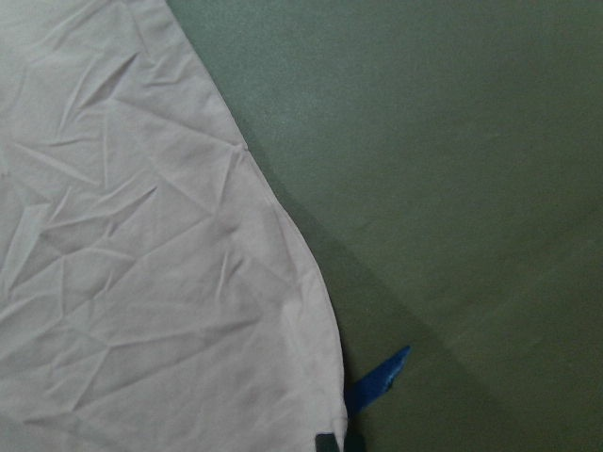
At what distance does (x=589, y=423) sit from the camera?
0.561 feet

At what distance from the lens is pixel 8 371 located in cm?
20.2

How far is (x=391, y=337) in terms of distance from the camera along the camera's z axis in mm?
186

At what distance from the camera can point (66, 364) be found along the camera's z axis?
0.657 ft

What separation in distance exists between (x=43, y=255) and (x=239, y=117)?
0.117 m

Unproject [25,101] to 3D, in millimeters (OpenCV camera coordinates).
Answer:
(-147, -66, 231)

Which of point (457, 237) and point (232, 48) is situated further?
point (232, 48)

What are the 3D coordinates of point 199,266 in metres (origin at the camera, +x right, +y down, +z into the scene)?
(-0.048, 0.019, 0.202)

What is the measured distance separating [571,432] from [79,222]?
0.235 m

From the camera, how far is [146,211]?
0.211 m

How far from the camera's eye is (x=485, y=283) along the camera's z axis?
0.612 feet

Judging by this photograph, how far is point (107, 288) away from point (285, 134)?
112mm

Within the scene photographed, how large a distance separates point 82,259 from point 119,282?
0.074 ft

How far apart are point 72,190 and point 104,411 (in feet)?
0.350

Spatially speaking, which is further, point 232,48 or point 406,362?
point 232,48

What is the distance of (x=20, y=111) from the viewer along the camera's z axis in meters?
0.230

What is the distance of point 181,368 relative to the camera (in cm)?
19.4

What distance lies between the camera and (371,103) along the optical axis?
210 mm

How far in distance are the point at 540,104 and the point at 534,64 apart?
20mm

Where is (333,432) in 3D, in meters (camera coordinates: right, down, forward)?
(0.012, 0.082, 0.171)

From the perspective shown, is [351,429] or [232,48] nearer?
[351,429]
